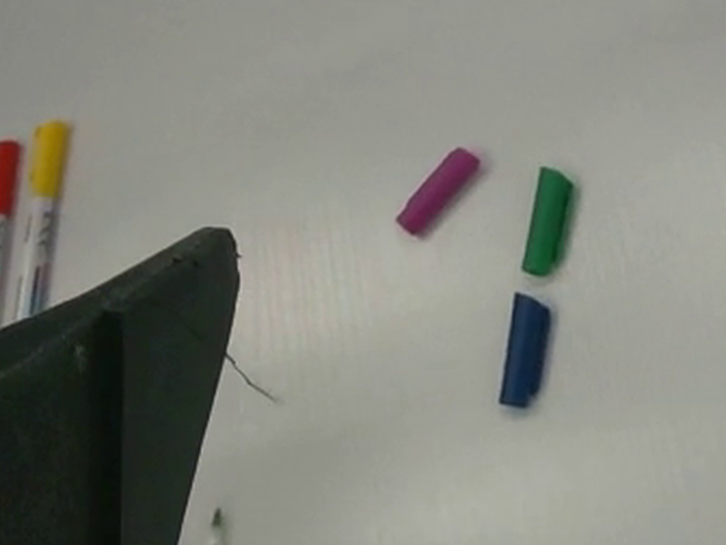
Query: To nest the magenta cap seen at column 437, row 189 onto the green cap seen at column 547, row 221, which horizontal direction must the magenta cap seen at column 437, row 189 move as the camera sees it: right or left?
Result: Right.
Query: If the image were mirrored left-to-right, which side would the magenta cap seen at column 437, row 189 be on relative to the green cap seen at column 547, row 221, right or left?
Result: Right.
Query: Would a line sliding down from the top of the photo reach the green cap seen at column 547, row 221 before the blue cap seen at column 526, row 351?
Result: Yes.
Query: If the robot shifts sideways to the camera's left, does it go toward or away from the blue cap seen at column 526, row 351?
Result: Away from.
